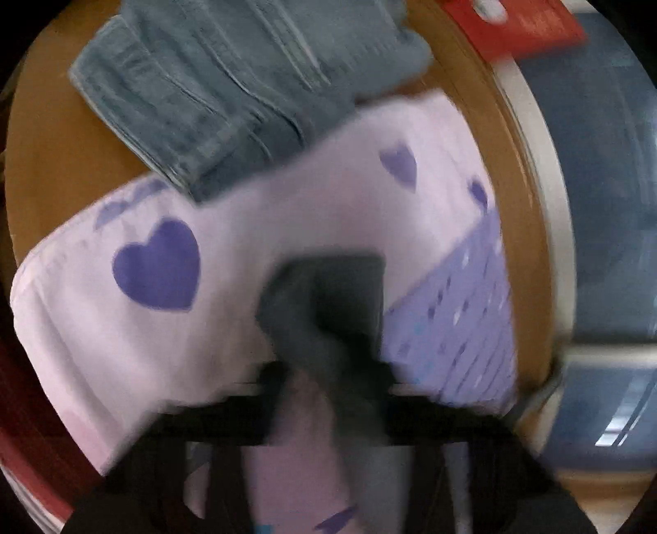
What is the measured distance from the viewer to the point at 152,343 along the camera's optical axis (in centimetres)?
9.9

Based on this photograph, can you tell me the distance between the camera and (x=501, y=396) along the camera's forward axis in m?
0.37

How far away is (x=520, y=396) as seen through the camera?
1.338 feet

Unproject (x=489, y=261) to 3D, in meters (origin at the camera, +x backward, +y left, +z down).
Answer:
(-0.293, -0.219, -0.021)

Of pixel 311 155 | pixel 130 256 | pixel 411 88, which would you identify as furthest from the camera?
pixel 411 88

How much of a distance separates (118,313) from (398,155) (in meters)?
0.23

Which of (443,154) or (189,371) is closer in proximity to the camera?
(189,371)

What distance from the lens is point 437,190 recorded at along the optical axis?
0.23 m

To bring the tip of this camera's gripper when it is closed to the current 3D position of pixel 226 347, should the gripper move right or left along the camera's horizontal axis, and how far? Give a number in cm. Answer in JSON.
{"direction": "left", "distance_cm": 5.2}

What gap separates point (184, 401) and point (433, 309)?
20.8 cm

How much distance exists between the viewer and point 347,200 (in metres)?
0.17

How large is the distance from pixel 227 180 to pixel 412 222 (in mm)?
152

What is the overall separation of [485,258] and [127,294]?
1.181ft

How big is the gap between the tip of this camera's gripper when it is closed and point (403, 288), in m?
0.09

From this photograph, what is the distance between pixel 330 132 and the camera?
0.16m

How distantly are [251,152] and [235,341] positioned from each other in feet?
0.34

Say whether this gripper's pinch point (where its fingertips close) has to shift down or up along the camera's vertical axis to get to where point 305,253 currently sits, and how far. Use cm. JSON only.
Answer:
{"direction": "up", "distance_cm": 4.8}

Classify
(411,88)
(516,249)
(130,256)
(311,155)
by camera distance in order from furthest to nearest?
(516,249) > (411,88) > (311,155) > (130,256)

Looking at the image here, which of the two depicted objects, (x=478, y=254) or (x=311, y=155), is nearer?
(x=311, y=155)

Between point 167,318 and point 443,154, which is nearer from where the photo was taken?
point 167,318

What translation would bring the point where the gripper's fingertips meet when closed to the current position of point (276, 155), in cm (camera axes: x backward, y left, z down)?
(-0.2, 2.9, -10.5)

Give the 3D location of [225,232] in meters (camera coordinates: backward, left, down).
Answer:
(-0.122, 0.053, -0.023)

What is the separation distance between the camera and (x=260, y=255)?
13.3cm

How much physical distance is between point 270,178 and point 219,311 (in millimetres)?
80

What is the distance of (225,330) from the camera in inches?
4.77

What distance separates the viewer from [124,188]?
9.3cm

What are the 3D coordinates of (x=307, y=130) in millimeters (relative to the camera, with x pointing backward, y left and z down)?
(-142, 13, -93)
